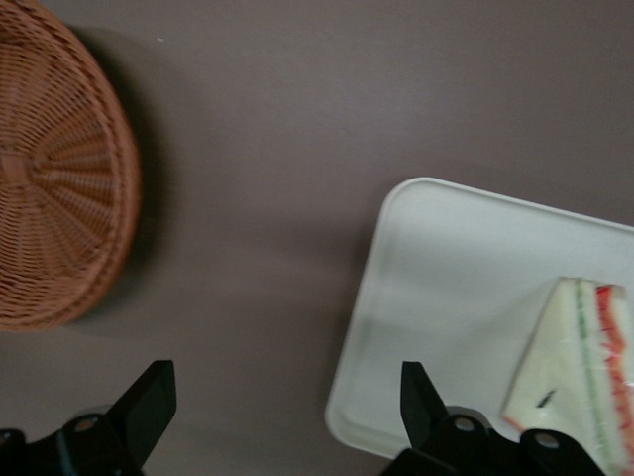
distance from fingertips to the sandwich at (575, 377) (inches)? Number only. 9.8
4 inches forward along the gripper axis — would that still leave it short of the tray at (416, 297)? Yep.
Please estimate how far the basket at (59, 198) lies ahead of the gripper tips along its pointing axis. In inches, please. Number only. 8.3
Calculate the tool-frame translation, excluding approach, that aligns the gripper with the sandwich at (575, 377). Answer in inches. right 8.2, down 2.8
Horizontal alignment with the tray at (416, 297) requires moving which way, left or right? right
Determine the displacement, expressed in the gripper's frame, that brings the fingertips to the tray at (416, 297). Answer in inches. right 3.9, down 1.0, forward 7.0
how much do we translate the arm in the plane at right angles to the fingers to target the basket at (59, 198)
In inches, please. left 9.1, up 2.4
